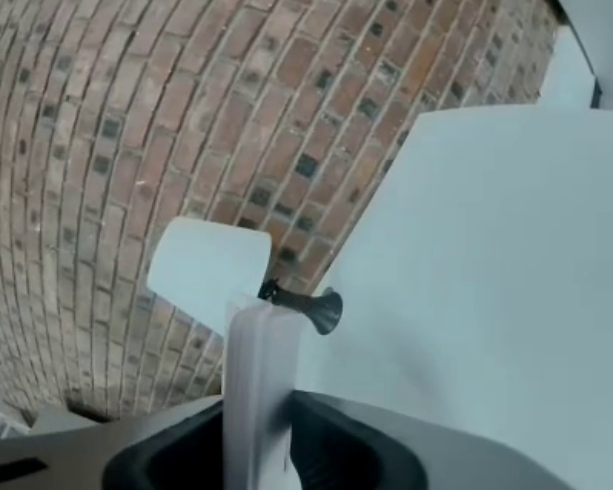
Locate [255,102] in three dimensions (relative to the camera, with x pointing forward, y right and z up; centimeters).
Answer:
(42.5, -9.2, 28.6)

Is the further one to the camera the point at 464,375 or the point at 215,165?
the point at 215,165

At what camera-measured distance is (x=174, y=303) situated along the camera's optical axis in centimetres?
34.4

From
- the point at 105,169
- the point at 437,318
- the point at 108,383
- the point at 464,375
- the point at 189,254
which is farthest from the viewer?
the point at 108,383

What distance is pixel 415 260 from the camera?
35.7cm

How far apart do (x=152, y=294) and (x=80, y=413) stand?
0.916 meters

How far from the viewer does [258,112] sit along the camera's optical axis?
0.434 m

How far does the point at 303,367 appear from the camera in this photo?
488 millimetres

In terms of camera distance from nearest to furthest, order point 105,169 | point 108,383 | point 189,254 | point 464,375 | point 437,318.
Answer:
point 464,375 → point 437,318 → point 189,254 → point 105,169 → point 108,383

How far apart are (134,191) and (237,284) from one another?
1.090ft

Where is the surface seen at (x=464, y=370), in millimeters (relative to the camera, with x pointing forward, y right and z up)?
(209, 177, -128)

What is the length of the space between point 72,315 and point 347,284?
78.5 cm

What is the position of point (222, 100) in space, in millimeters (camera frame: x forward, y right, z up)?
(408, -155, 289)

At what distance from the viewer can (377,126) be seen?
0.497 m

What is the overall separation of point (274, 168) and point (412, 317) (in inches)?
14.94

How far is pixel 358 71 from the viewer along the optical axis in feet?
1.465

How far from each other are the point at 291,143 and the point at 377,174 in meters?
0.208

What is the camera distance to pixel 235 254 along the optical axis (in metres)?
0.343

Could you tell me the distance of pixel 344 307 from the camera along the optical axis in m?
0.463

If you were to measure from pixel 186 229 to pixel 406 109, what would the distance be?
0.530 meters

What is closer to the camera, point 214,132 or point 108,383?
point 214,132

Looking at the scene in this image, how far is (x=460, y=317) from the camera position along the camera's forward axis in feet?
0.809

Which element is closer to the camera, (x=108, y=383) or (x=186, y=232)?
(x=186, y=232)
